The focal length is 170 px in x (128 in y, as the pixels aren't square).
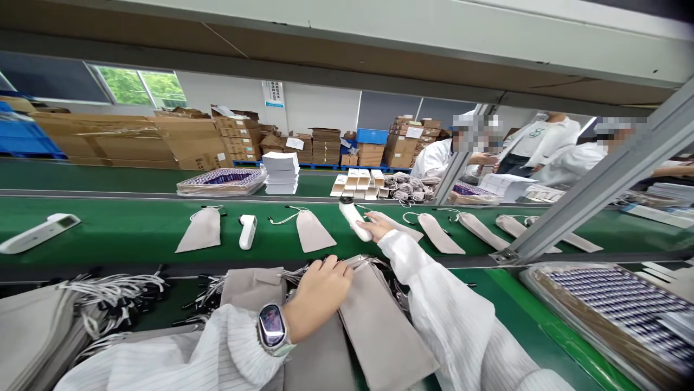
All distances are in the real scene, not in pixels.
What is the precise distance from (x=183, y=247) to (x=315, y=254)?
0.293 meters

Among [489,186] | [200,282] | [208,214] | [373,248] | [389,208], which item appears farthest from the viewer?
[489,186]

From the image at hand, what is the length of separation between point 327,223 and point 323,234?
0.095 m

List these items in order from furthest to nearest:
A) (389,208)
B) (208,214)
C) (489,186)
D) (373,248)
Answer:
(489,186) → (389,208) → (208,214) → (373,248)

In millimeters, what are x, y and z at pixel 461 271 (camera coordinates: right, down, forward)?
(249, 225, 382)

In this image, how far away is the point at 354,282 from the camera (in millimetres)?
288

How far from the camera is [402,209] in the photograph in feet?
2.152

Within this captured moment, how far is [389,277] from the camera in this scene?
33.8 centimetres

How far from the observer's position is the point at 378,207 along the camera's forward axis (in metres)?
0.641

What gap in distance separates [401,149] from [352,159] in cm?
98.4

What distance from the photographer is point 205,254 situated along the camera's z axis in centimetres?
37.5

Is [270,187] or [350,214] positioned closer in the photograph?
[350,214]

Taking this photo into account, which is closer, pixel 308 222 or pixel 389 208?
pixel 308 222

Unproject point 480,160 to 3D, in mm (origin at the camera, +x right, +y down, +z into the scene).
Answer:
(636, -241, 833)

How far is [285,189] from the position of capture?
0.670 meters

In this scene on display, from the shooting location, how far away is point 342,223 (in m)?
0.531

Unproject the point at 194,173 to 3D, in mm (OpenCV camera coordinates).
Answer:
(-967, -193, 1032)

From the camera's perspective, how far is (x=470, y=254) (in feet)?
1.422

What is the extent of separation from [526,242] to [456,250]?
0.477 feet

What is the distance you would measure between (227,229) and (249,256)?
0.157 metres

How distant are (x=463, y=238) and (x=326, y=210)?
0.453 metres

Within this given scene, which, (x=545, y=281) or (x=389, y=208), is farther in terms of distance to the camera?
(x=389, y=208)

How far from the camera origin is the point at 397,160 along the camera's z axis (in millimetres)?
3397
